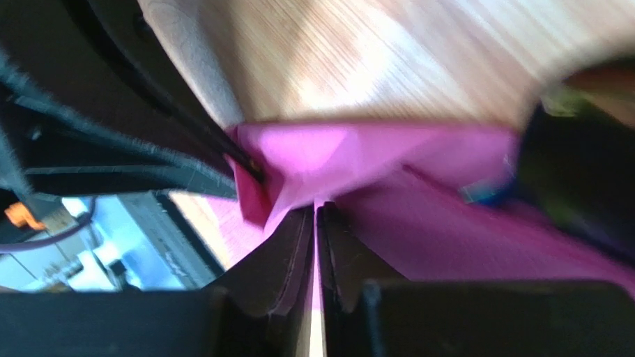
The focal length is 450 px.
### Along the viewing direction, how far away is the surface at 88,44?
11 centimetres

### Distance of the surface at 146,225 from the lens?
43 centimetres

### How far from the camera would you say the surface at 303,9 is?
11 centimetres

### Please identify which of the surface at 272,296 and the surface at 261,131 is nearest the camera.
the surface at 272,296

